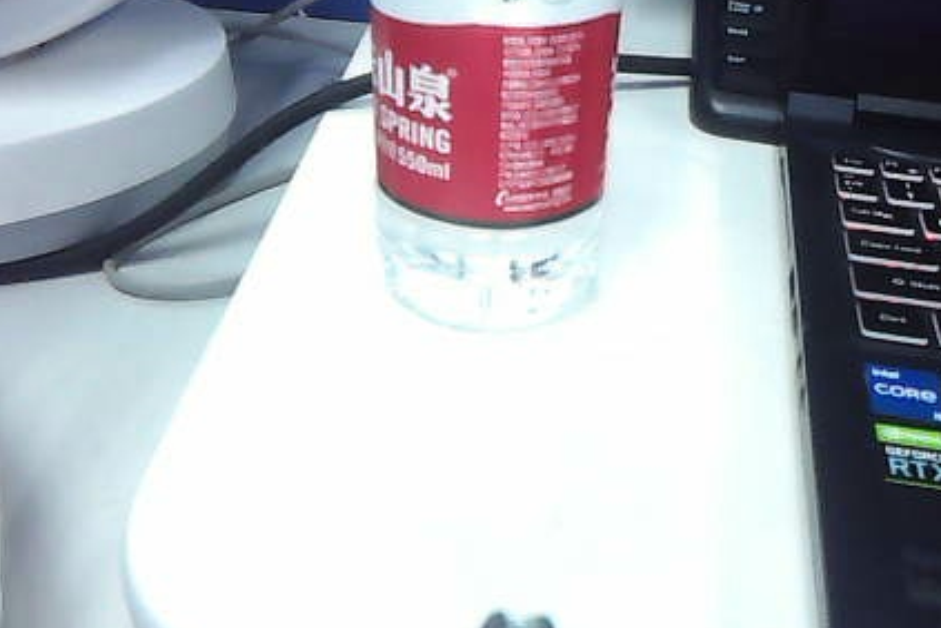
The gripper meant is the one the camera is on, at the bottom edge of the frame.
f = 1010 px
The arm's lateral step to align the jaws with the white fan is twenty centimetres to the left.
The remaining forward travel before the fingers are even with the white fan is twenty-eight centimetres.
